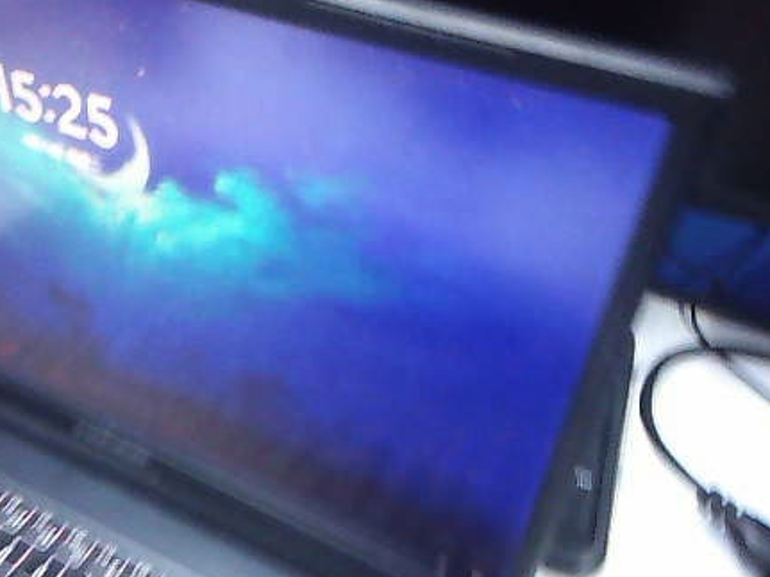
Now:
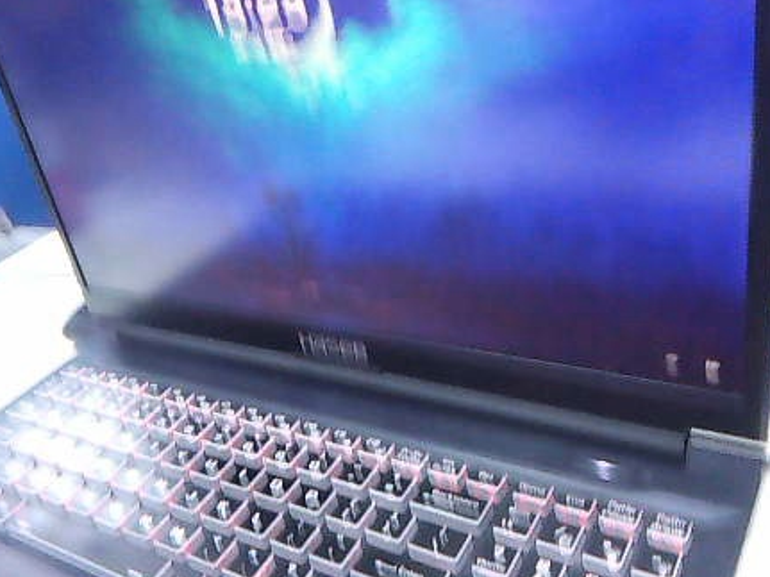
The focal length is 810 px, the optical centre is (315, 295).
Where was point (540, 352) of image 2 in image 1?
[323, 515]
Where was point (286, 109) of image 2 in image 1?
[86, 227]
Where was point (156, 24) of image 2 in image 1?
out of view
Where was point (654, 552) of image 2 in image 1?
out of view
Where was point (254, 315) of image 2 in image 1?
[28, 387]
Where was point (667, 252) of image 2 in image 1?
[458, 486]
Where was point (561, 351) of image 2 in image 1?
[344, 520]
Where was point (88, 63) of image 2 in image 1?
out of view
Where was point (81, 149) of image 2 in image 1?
out of view
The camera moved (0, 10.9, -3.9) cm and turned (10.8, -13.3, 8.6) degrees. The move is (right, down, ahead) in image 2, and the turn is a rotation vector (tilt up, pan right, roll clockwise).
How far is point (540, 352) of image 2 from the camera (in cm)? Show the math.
In image 1: (323, 515)
Lens distortion: small
Corrected for the turn = (323, 515) rotated by (-10.8, 13.3, -8.6) degrees = (572, 682)
Disparity in y = 682 - 352 = 330 px
Pixels from centre = 682 - 295 = 387 px
Depth = (focal length · move down - pixels from centre · move ahead) / disparity = (810 · 10.9 - 387 · (-3.9)) / 330 = (8829 - (-1509.3)) / 330 = 10338.3 / 330 = 31.3 cm
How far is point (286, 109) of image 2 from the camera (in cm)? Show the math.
In image 1: (86, 227)
Lens distortion: small
Corrected for the turn = (86, 227) rotated by (-10.8, 13.3, -8.6) degrees = (283, 400)
Disparity in y = 400 - 109 = 291 px
Pixels from centre = 400 - 295 = 105 px
Depth = (focal length · move down - pixels from centre · move ahead) / disparity = (810 · 10.9 - 105 · (-3.9)) / 291 = (8829 - (-409.5)) / 291 = 9238.5 / 291 = 31.7 cm
